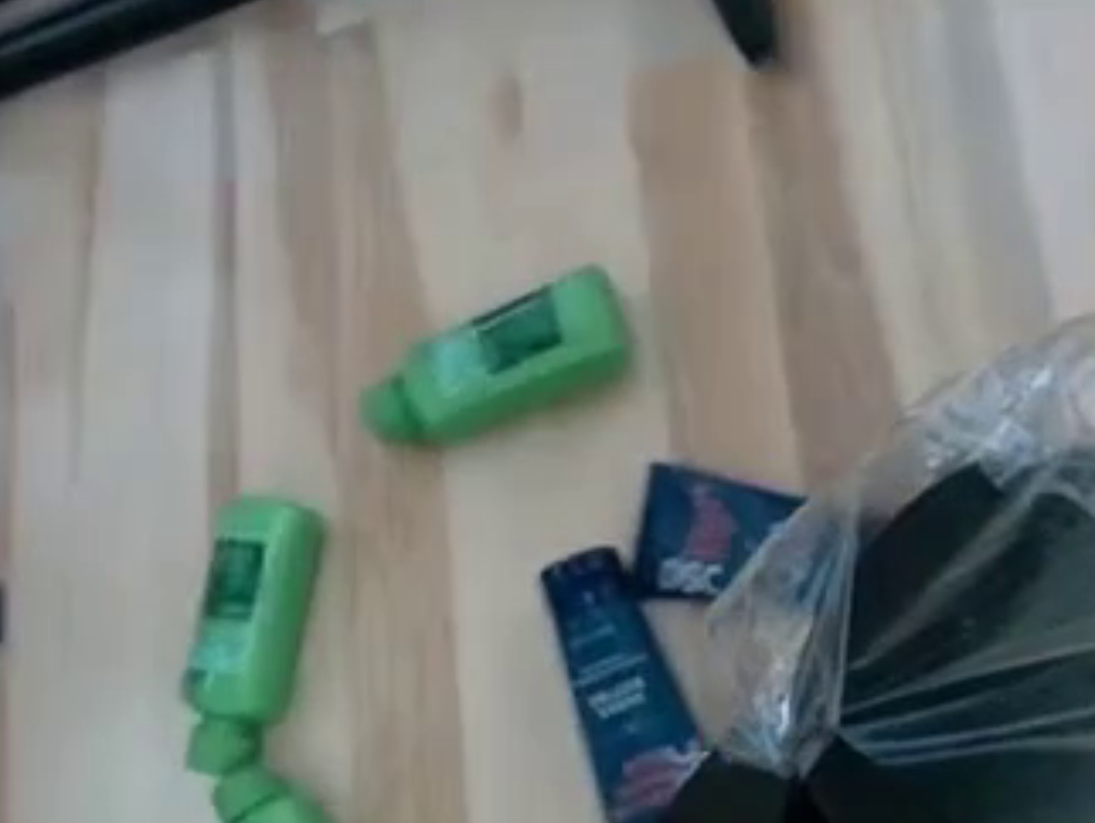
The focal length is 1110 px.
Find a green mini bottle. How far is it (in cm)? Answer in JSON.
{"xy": [545, 348], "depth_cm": 37.8}
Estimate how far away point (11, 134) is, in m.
0.523
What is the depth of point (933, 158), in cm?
37.3
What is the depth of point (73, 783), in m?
0.438
